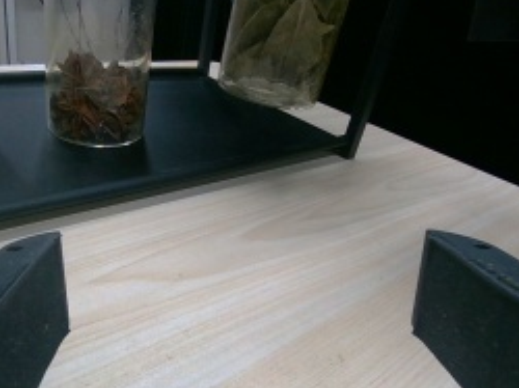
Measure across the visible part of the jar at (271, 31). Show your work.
Real size ≈ 6.5 cm
Endpoints: (228, 22), (336, 45)
Size in pixels = √((336 - 228)² + (45 - 22)²) = 110 px
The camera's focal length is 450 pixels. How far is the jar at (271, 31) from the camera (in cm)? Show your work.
Depth = focal length × real size / size in pixels = 450 × 6.5 / 110 = 26.6 cm
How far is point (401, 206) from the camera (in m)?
0.307
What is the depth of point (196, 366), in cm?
16.3
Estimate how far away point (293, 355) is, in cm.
17.5
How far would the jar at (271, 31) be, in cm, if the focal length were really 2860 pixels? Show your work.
Depth = focal length × real size / size in pixels = 2860 × 6.5 / 110 = 169.0 cm
